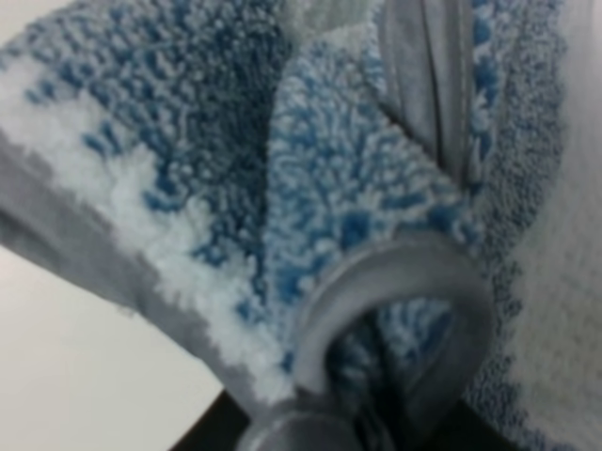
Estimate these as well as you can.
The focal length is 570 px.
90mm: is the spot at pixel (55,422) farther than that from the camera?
yes
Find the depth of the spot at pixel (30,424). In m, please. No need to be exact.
0.23m
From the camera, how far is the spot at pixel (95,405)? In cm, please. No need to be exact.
23cm
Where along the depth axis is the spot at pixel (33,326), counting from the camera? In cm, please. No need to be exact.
23cm
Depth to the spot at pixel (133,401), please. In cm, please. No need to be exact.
23cm
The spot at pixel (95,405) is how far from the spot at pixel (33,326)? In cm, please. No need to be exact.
4cm
